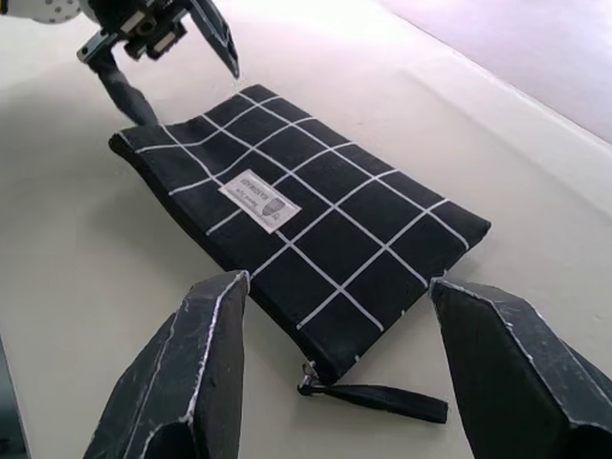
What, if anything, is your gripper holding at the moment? Nothing
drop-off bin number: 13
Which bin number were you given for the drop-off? Bin 13
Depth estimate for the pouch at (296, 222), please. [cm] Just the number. 26.5
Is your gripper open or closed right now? Your gripper is open.
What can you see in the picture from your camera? A black fabric pouch with a white grid pattern and a small light label lies on a pale surface, with dark gripper fingers at the bottom of the view and part of another gripper at the top left.
